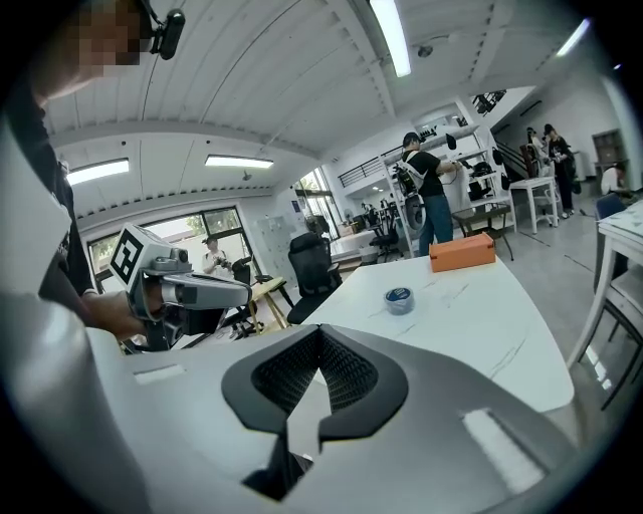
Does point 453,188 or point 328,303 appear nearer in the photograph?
point 328,303

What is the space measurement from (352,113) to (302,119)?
97.4 centimetres

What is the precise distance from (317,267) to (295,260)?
27.4 cm

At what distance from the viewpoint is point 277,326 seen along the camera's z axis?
5.206 ft

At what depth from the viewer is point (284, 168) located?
352.6 cm

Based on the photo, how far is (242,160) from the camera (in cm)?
193.0

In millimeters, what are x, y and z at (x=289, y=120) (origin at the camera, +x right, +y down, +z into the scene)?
(-521, -2080, 1926)

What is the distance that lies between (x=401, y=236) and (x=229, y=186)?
4.138 m

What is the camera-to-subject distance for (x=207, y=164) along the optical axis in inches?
62.79

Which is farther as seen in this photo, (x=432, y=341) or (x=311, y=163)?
(x=311, y=163)

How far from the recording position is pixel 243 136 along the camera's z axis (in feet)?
5.744

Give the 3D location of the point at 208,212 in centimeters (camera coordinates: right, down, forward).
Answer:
(-278.1, -97.7, 312.1)

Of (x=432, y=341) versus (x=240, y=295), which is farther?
(x=432, y=341)

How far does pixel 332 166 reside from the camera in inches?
220.75

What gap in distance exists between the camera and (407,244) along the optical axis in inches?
118.31

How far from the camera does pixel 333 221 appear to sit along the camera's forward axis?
5775 millimetres

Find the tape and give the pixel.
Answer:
[400, 299]

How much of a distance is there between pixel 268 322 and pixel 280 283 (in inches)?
50.74
